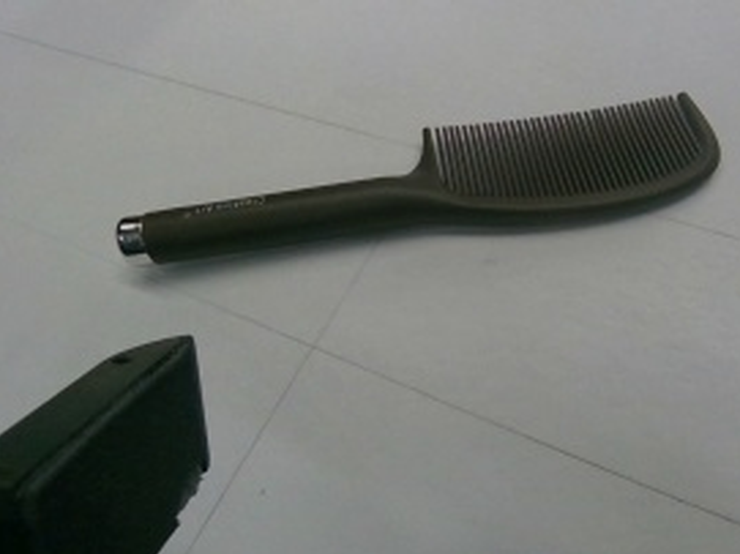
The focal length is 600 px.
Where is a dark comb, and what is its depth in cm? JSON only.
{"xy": [435, 186], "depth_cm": 21.3}
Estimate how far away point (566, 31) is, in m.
0.259
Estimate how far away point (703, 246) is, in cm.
20.2
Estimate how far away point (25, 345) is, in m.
0.215
